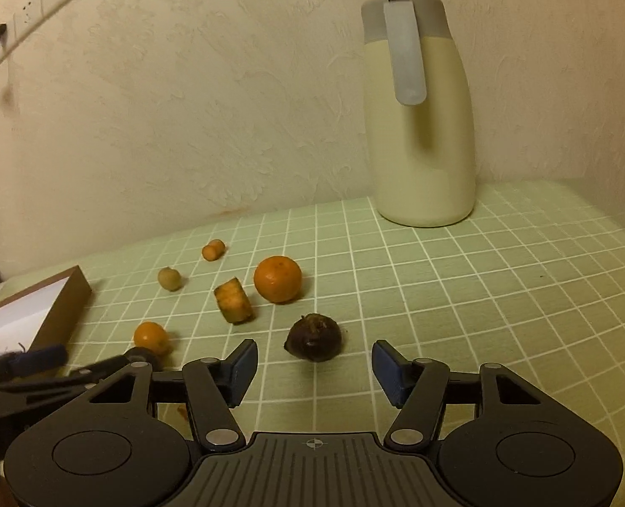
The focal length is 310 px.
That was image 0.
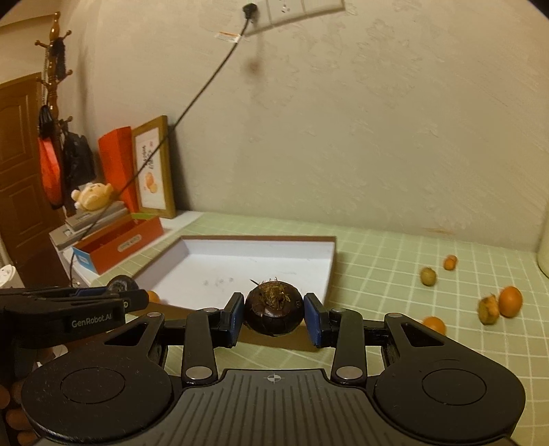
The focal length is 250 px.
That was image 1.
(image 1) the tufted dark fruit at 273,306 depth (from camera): 12.5 cm
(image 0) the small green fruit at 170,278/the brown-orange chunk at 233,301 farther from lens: the small green fruit
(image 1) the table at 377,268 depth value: 40.0 cm
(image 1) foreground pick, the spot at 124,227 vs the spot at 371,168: the spot at 371,168
